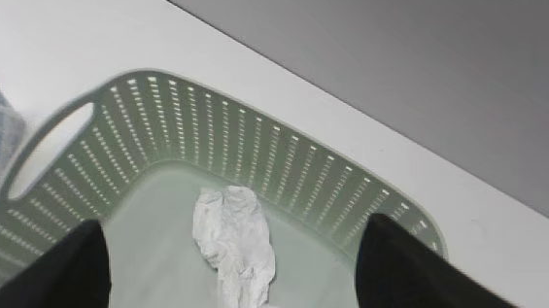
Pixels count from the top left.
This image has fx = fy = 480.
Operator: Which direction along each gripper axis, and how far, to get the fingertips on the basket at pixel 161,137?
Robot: 4.7 centimeters to the left; 5.0 centimeters down; 20.7 centimeters forward
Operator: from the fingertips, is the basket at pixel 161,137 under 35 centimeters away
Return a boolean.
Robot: true
